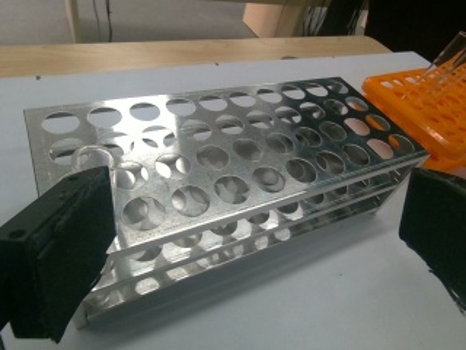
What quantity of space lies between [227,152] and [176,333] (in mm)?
108

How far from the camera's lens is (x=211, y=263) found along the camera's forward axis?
0.643 feet

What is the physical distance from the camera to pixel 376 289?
0.229m

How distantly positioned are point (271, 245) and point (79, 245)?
16.0 centimetres

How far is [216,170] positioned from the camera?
0.170 metres

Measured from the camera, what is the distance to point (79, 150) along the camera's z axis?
15.9 cm

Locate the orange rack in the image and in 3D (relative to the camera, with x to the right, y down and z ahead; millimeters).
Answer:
(453, 110), at (234, -69, 339)

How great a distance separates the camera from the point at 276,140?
0.650 ft

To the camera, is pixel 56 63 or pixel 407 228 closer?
pixel 407 228

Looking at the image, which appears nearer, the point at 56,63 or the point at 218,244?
the point at 218,244

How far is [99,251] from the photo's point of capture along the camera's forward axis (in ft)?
0.273

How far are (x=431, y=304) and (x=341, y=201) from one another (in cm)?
10.1

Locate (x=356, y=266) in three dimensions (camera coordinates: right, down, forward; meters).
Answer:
(0.092, 0.068, 0.239)

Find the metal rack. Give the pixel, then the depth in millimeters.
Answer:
(229,168), 174 millimeters

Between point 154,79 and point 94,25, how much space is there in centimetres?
137.6

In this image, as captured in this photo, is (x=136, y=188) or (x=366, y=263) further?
(x=366, y=263)

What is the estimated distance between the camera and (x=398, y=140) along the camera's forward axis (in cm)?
23.0

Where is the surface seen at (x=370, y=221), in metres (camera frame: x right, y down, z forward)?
(0.117, 0.039, 0.273)

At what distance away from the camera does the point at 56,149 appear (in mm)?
156
